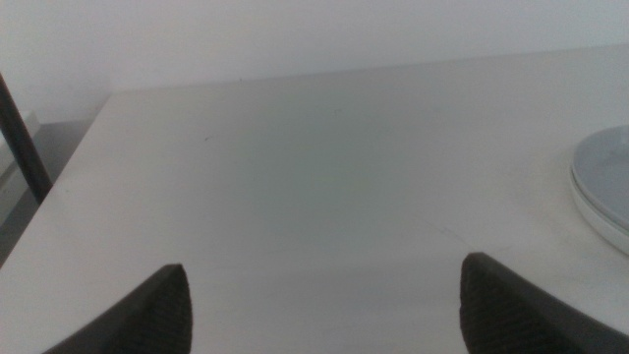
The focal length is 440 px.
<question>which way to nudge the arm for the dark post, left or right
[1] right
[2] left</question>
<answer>[2] left</answer>
